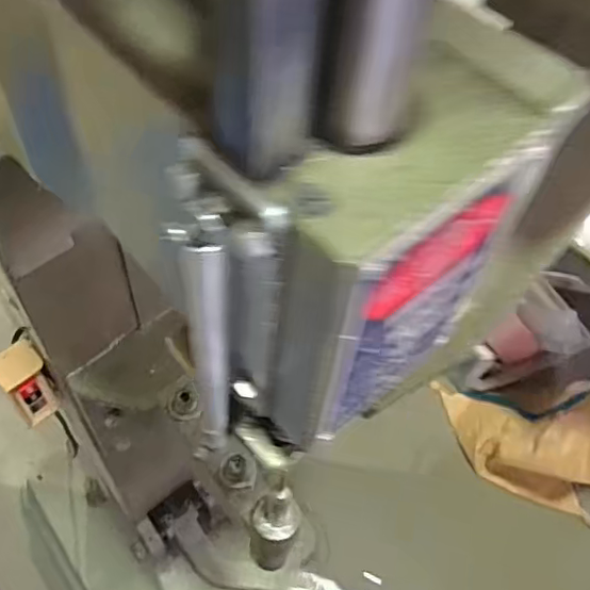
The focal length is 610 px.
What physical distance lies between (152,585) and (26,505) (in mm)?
355

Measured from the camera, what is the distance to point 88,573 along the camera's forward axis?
1228 millimetres

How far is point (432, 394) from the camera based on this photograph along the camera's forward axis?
1619 mm

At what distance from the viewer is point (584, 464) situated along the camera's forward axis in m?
1.258

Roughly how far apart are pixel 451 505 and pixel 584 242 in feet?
2.704

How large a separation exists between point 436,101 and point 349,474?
137.7 centimetres

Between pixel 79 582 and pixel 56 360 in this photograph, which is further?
pixel 79 582

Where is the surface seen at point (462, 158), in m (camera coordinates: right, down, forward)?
(0.041, -0.035, 0.154)

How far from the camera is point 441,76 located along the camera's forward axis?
0.564ft

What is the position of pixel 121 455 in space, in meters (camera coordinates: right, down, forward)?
(-0.363, 0.324, 1.269)

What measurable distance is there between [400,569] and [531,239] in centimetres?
130.3

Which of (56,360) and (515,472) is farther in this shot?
(515,472)

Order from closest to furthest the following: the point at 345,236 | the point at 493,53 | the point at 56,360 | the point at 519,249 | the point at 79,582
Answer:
1. the point at 345,236
2. the point at 493,53
3. the point at 519,249
4. the point at 56,360
5. the point at 79,582

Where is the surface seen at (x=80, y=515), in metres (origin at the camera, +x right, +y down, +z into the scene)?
(-0.454, 0.454, 1.288)

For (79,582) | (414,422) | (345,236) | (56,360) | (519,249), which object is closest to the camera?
(345,236)

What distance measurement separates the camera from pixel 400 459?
1.490 m

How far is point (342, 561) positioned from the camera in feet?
4.600

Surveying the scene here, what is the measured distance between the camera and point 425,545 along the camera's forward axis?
143.1cm

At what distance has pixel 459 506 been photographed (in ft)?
4.798

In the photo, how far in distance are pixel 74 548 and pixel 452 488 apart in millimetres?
839

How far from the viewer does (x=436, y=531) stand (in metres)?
1.441

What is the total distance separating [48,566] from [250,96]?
1.421 m

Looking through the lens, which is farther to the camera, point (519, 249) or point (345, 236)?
point (519, 249)
